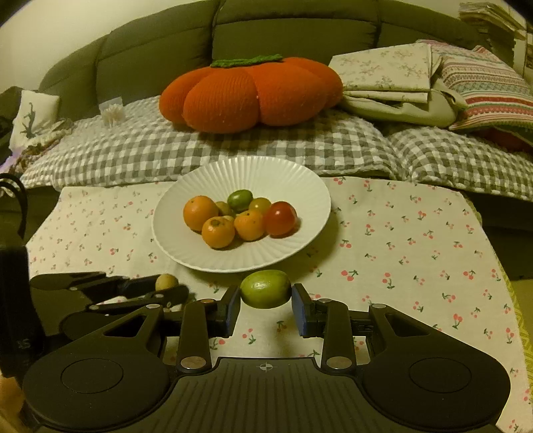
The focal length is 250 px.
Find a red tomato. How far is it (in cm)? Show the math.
Position in the image: (280, 218)
Edges: (263, 222), (296, 214)
Apparent size = sqrt((296 - 263)^2 + (222 - 214)^2) = 34 px
True size ≈ 3.6 cm
Distance = focal length * true size / apparent size = 250 * 3.6 / 34 = 26.5 cm
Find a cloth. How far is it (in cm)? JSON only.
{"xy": [404, 245], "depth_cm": 26.0}
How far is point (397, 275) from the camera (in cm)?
23.2
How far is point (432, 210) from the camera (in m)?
0.29
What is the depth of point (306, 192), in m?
0.30
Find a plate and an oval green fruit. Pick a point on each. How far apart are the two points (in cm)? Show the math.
Plate: at (276, 179), depth ≈ 33.3 cm
Oval green fruit: at (265, 289), depth ≈ 13.3 cm
Offset in the image plane ≈ 10.2 cm
Depth offset = 33.3 - 13.3 = 20.0 cm
Straight-line distance = sqrt(offset in the image plane^2 + depth offset^2) = sqrt(10.2^2 + 20.0^2) = 22.5 cm
